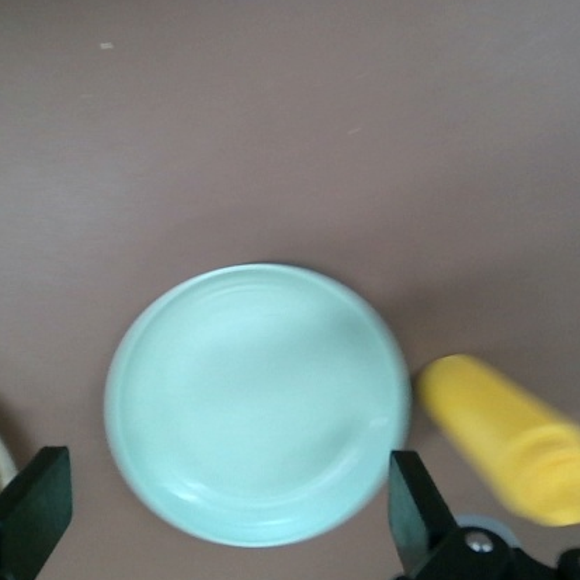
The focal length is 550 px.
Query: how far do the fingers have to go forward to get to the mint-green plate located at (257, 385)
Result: Close to 21.6 centimetres.
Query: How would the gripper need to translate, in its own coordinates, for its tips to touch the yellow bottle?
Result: 13.7 centimetres right, 4.3 centimetres down and 8.0 centimetres forward, gripper frame.
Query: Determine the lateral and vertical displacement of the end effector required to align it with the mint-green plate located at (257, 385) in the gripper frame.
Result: The in-plane displacement from the gripper axis to the mint-green plate located at (257, 385) amounts to 0.3 centimetres right and 5.1 centimetres down.
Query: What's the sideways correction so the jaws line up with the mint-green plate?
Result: 0.3 centimetres right, more or less.
